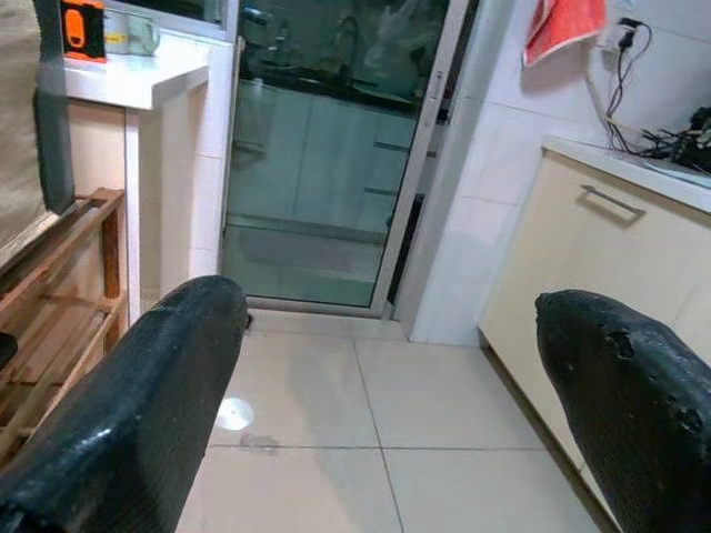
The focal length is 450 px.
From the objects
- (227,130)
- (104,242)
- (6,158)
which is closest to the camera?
(6,158)

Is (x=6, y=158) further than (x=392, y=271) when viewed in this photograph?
No

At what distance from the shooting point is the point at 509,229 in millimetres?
1266

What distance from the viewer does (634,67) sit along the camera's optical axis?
3.574 ft

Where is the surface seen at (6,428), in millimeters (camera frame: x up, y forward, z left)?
(-179, 480, 378)

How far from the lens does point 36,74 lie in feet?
1.377

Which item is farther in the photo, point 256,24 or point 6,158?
point 256,24

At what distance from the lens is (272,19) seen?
109.1 cm

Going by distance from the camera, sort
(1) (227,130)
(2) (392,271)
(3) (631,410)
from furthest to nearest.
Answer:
(2) (392,271) > (1) (227,130) > (3) (631,410)

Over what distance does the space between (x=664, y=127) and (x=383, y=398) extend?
1.016 m

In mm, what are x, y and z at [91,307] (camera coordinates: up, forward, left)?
(-68, 666, 397)

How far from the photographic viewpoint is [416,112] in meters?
1.248

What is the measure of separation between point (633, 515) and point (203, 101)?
3.681 feet

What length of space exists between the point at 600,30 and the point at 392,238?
2.402 ft

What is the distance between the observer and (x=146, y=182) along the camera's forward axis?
697 millimetres

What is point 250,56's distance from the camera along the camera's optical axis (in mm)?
1118

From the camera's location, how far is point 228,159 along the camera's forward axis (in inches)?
44.86

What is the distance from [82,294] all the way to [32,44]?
36.4cm

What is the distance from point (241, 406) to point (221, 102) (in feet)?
2.368

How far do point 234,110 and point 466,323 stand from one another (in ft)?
2.997

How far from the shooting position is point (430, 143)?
1.274m

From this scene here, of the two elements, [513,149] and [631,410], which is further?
[513,149]

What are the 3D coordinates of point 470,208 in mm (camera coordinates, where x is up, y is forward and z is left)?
(147, 1231, -313)
